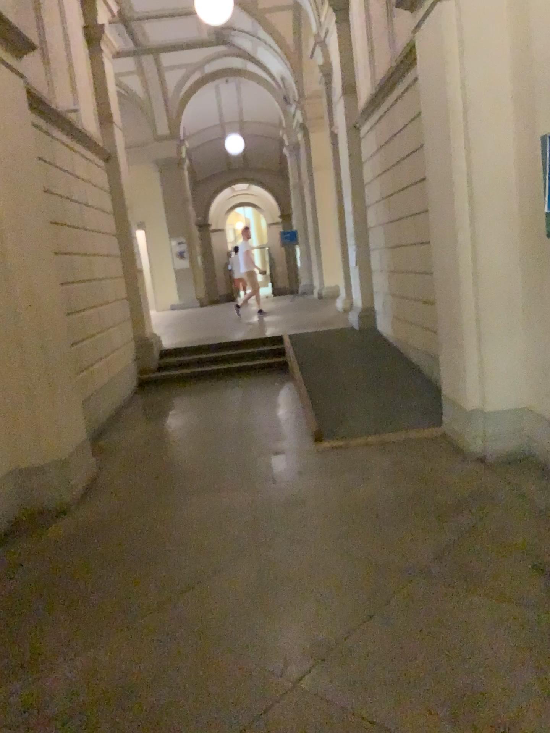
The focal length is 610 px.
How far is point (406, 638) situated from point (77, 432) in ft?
9.15

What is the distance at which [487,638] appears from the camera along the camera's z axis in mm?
2242

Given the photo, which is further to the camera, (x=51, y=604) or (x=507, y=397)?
(x=507, y=397)

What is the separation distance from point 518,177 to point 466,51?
2.66ft

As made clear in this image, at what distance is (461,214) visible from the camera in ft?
12.7

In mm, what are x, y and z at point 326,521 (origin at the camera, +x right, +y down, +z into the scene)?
(280, 870, 3408)

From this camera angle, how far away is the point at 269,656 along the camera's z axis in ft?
7.54

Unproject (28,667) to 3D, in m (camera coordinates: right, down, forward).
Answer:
(-0.97, 1.18, 2.40)

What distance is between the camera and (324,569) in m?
2.88

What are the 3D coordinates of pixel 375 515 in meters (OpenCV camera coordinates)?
(0.55, 0.84, 3.40)

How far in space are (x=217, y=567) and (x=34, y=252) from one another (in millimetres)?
2347

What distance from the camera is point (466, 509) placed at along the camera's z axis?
333cm

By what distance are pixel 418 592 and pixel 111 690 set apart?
1.27 meters

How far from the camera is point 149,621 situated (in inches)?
103

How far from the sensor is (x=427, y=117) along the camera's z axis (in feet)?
13.3

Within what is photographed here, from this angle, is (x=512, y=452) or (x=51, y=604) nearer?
(x=51, y=604)

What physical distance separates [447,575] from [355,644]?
0.61 metres

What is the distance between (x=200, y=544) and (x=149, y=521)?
1.73 feet

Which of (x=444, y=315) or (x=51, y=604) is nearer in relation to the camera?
(x=51, y=604)

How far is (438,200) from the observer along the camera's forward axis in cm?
394

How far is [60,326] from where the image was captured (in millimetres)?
4223
